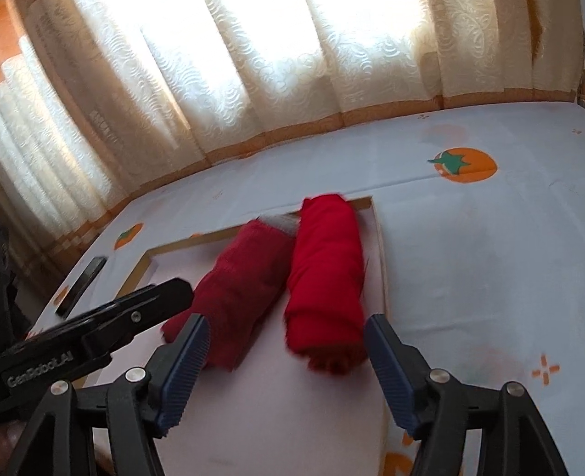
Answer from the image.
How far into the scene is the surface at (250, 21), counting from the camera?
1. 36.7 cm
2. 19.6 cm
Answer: 1. 36.7 cm
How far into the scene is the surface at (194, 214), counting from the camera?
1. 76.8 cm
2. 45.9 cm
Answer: 2. 45.9 cm
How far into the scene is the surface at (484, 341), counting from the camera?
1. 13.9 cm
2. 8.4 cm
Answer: 1. 13.9 cm
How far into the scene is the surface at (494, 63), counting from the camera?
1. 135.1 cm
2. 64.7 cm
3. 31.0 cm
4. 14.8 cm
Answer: 3. 31.0 cm
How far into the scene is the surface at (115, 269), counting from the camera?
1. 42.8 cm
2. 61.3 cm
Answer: 1. 42.8 cm
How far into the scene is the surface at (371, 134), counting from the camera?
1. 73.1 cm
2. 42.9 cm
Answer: 2. 42.9 cm
